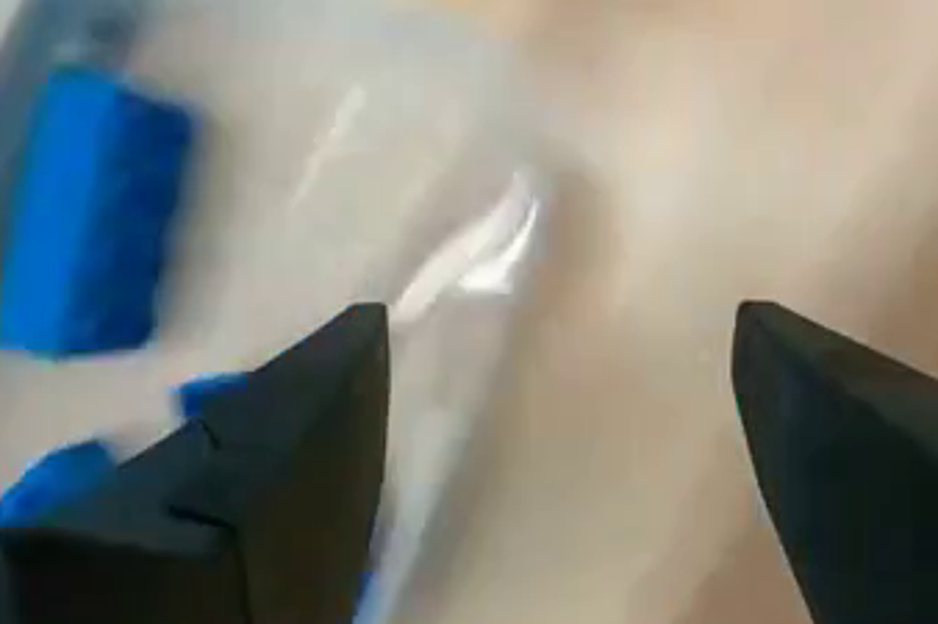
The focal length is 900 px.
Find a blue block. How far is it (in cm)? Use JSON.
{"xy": [101, 181], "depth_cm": 20.9}
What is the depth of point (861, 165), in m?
0.202
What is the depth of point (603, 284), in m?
0.212
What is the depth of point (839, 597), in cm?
8.2
